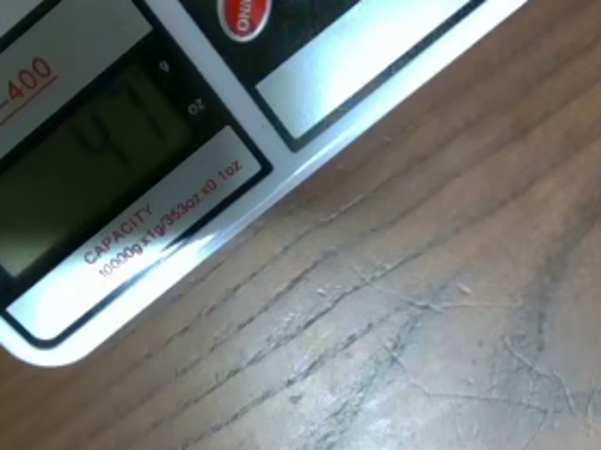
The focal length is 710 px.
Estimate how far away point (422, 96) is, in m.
0.171
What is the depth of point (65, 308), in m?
0.159
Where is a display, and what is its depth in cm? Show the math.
Pixel: (98, 161)
Edges: (44, 138), (107, 220)
Span in the image = √((107 - 44)² + (220 - 138)²) = 103 px
Physical span ≈ 2.1 cm
Depth = focal length · physical span / span in the image = 710 · 2.1 / 103 = 14.5 cm
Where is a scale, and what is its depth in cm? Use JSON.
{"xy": [63, 81], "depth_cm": 14.3}
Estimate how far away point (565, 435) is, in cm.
19.7
